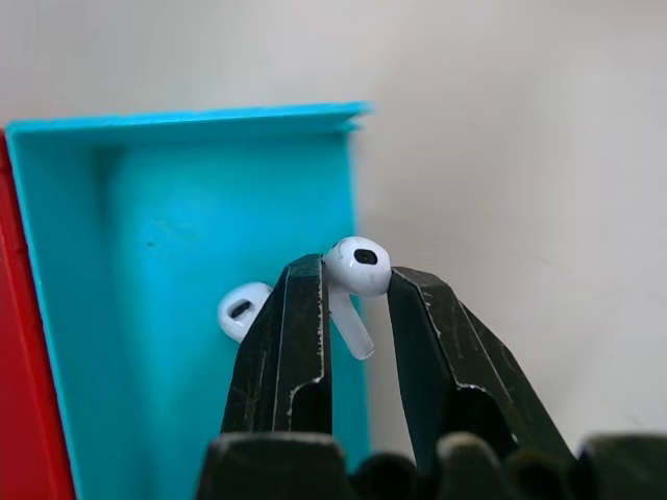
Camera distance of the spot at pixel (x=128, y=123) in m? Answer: 0.085 meters
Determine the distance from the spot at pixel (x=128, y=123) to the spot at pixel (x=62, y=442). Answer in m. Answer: 0.074 meters
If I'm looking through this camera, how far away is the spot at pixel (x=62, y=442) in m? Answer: 0.093 meters
